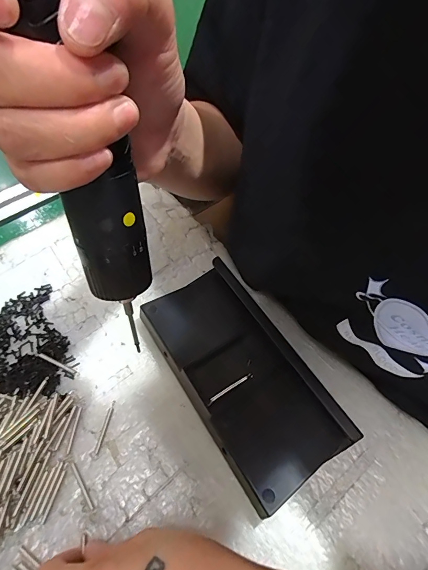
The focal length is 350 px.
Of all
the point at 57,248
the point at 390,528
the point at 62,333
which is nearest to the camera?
the point at 390,528

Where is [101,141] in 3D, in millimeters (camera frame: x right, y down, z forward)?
(-41, -52, 128)

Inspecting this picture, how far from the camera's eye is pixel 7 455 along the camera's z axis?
0.231 m

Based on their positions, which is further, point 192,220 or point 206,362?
point 192,220

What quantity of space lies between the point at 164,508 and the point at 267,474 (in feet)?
0.228

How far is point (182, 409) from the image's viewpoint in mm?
259

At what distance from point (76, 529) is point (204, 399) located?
0.110 m

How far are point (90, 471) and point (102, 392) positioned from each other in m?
0.052

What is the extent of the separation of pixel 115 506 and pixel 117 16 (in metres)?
0.255

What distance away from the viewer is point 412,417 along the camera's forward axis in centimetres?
25.9

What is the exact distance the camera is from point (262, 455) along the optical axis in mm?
226

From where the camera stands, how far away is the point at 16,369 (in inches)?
10.55

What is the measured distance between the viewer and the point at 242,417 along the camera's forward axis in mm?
237

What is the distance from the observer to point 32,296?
12.04 inches

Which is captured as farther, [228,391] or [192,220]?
[192,220]

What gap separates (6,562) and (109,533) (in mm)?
60

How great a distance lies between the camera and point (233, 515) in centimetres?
22.3

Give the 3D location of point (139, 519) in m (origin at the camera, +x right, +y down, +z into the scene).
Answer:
(-0.047, 0.147, 0.222)

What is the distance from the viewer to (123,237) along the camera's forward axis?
161 mm

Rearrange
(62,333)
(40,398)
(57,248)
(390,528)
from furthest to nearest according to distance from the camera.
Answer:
1. (57,248)
2. (62,333)
3. (40,398)
4. (390,528)

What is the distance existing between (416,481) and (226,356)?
149 mm

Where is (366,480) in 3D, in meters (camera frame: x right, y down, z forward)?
(0.101, 0.130, 0.234)
